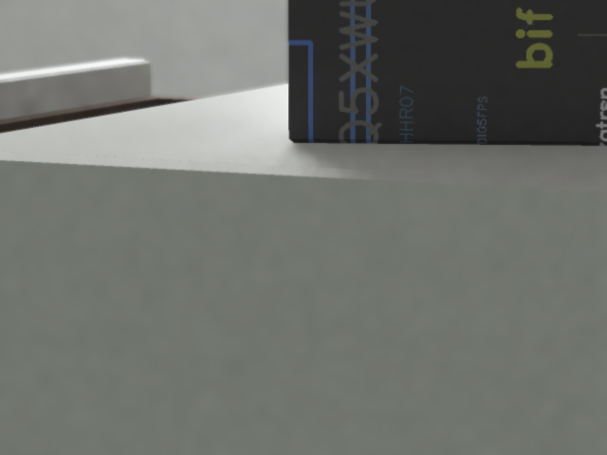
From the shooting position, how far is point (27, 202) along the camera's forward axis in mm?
323

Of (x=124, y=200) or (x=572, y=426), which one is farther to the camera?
(x=124, y=200)

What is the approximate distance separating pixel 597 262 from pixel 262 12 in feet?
9.58

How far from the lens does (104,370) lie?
1.055 ft

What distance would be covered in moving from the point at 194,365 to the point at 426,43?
0.07m

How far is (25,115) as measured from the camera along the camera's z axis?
66.8cm

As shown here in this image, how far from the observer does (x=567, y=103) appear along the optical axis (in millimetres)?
344

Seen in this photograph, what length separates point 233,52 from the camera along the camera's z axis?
10.508ft

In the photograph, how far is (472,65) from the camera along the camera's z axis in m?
0.34

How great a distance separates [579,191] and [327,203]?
38 millimetres

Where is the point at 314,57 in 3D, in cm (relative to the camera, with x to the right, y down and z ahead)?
(0.2, -2.8, 34.8)

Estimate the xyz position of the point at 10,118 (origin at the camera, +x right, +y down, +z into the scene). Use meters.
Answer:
(-0.092, -0.035, 0.661)

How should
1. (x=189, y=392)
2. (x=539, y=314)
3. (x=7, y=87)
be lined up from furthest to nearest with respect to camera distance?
(x=7, y=87) → (x=189, y=392) → (x=539, y=314)

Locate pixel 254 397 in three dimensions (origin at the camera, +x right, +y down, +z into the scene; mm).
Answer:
(-7, 25, 311)

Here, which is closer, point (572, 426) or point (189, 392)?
point (572, 426)

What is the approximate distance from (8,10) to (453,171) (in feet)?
9.88

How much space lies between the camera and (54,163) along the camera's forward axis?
320mm

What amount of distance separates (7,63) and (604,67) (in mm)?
2990

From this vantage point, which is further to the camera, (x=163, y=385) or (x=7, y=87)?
(x=7, y=87)

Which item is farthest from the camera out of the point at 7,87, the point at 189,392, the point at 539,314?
the point at 7,87

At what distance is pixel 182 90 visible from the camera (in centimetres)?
322.8

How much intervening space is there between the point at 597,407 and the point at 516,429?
1.2 cm

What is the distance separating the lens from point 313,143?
0.35 metres
